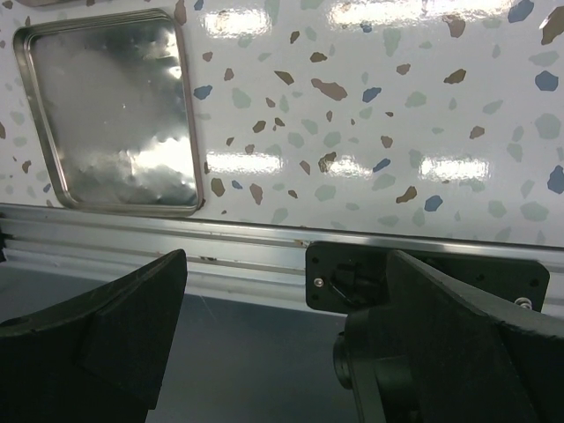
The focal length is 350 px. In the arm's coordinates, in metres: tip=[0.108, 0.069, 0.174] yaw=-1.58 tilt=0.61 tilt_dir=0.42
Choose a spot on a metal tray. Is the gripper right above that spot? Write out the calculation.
Metal tray: pixel (104, 78)
Spot straight below the gripper: (341, 177)
Gap right in the picture ≈ -0.233 m
Gap up in the picture ≈ 0.085 m
Picture right, in the arm's axes = (cos(yaw), sin(yaw)) = (cos(-1.58), sin(-1.58)) = (-0.009, -1.000)
Picture up, in the arm's axes = (-sin(yaw), cos(yaw)) = (1.000, -0.009)
Move = gap right × picture right + gap up × picture up = -0.233 × (-0.009, -1.000) + 0.085 × (1.000, -0.009) = (0.087, 0.232) m
New position = tip + move = (0.108, 0.069) + (0.087, 0.232) = (0.195, 0.301) m
Distance to move = √(0.087² + 0.232²) = 0.248 m
Lined up (within 0.02 m)? 0.248 ≥ 0.02, so no
